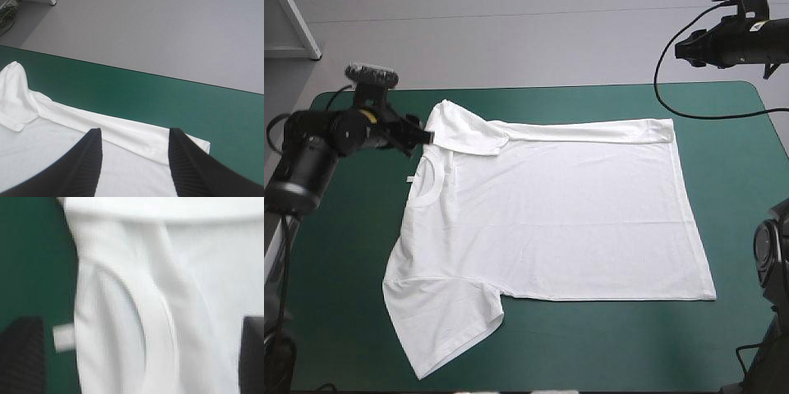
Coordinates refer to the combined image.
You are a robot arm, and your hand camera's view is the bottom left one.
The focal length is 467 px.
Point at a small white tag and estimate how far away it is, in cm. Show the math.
Position in the image: (63, 337)
Opposite edges: (62, 324), (66, 351)
Span in pixels = √((66 - 62)² + (351 - 324)²) = 27 px
Real span ≈ 1.9 cm
Distance = focal length · real span / span in pixels = 467 · 1.9 / 27 = 32.9 cm
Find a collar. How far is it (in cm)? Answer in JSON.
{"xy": [149, 373], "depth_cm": 32.3}
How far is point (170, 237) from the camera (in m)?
0.358
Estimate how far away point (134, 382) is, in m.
0.322
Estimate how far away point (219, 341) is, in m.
0.328
